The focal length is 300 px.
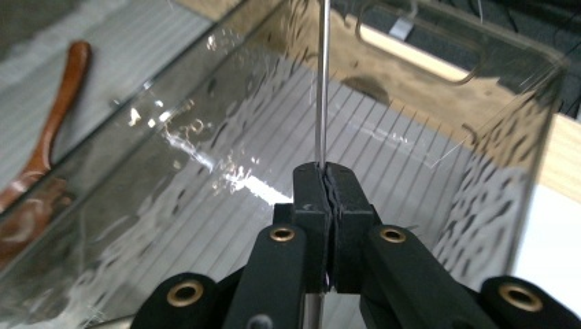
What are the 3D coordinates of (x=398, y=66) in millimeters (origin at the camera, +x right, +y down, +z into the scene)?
(79, -72, 219)

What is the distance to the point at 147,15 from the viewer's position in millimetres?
265

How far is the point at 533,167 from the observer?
13.4 cm

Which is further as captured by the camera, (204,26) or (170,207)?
(204,26)

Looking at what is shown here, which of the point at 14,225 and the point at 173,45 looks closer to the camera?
the point at 14,225

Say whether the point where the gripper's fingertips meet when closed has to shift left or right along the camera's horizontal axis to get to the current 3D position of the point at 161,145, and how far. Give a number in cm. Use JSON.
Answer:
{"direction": "left", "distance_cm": 8.1}

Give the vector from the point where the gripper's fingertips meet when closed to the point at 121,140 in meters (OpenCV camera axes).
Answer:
(-0.089, -0.018, 0.028)

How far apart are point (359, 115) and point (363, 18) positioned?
6.8 cm

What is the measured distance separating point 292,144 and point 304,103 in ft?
0.123

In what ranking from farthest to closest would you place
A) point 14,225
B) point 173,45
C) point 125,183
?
point 173,45, point 125,183, point 14,225

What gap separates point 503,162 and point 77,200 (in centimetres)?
21.9

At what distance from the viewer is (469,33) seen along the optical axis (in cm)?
17.6

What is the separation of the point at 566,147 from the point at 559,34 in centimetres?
143.1

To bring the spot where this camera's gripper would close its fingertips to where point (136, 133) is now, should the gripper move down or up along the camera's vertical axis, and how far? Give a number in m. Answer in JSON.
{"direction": "up", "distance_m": 0.022}

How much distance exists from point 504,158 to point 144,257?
21.6 cm

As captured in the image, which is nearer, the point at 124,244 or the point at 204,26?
the point at 124,244

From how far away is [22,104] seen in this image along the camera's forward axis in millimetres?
220

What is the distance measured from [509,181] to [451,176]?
64mm

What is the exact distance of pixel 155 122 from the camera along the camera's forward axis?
0.154 metres

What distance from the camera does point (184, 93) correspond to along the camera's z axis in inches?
6.36

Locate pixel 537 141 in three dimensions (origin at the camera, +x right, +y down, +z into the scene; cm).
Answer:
(11.8, -1.1, 14.1)

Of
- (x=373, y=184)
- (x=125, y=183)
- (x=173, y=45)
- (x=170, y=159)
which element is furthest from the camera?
(x=173, y=45)

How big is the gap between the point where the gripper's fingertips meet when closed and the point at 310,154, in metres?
0.100

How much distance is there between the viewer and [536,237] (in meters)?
0.193

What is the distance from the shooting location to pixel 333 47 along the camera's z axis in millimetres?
235

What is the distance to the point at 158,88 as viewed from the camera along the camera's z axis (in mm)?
143

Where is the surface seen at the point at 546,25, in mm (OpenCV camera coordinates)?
(1068, -581, 1237)
